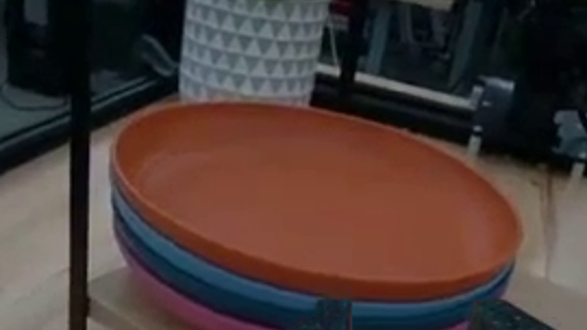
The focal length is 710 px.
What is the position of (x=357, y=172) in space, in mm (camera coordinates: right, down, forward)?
(36, 5, 391)

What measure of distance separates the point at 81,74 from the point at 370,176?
0.166 meters

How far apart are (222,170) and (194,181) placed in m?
0.022

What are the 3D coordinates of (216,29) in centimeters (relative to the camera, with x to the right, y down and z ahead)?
(-6.7, -12.1, 64.7)

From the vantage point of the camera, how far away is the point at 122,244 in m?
0.298

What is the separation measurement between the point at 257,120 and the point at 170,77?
35.2 centimetres

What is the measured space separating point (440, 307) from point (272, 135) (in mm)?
159

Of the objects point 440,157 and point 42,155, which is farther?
point 42,155

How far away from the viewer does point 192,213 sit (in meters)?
0.323

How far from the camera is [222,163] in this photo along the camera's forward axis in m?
0.370

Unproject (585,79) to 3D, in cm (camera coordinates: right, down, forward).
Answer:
(28.6, -8.4, 66.9)

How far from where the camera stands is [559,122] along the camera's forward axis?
0.706 metres

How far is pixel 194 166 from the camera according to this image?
359 mm

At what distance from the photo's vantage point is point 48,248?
1.381 feet

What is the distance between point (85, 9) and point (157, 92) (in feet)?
1.438

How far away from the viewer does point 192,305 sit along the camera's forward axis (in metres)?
0.277

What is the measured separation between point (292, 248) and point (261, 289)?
2.18 inches

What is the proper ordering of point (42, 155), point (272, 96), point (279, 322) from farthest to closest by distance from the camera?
point (272, 96), point (42, 155), point (279, 322)

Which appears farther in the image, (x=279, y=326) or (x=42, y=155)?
(x=42, y=155)

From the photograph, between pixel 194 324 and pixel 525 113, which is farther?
pixel 525 113

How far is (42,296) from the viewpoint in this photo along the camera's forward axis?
377 millimetres

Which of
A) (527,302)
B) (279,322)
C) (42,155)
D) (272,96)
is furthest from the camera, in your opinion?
(272,96)

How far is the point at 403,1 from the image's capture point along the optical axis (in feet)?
8.935
